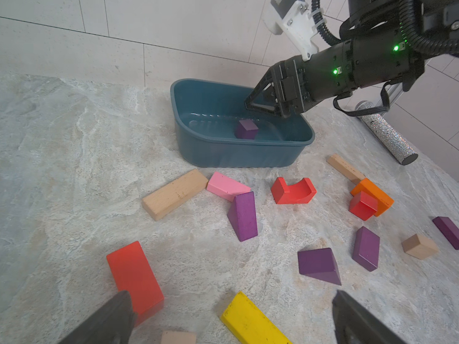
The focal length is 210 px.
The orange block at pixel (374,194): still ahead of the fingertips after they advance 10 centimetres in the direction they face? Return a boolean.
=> True
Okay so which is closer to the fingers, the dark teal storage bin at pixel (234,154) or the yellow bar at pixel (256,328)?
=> The yellow bar.
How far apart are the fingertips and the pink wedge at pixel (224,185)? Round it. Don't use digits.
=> Twenty-one centimetres.
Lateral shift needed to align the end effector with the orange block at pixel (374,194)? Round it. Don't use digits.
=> Right twenty-five centimetres.
